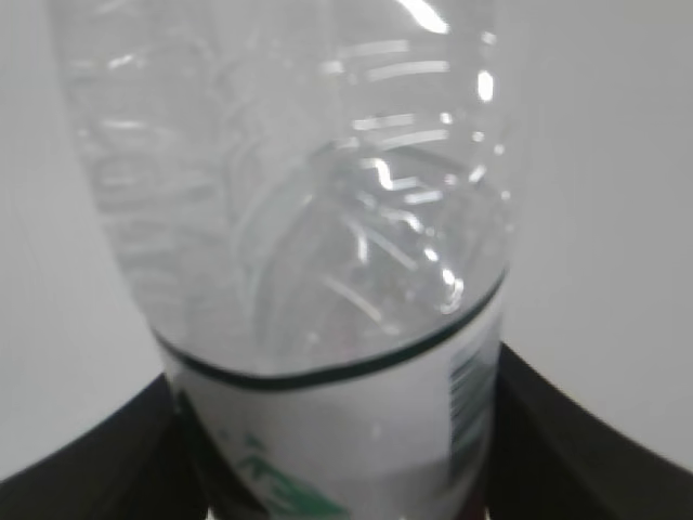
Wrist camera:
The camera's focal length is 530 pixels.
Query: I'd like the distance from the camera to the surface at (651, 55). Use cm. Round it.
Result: It's about 29 cm away.
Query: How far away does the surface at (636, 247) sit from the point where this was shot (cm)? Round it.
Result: Maybe 29 cm.
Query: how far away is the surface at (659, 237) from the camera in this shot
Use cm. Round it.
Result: Roughly 29 cm from the viewpoint.
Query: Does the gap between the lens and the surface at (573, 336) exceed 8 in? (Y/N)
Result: Y
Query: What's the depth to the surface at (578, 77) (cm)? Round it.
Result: Approximately 30 cm.
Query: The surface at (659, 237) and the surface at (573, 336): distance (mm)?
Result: About 71 mm apart.
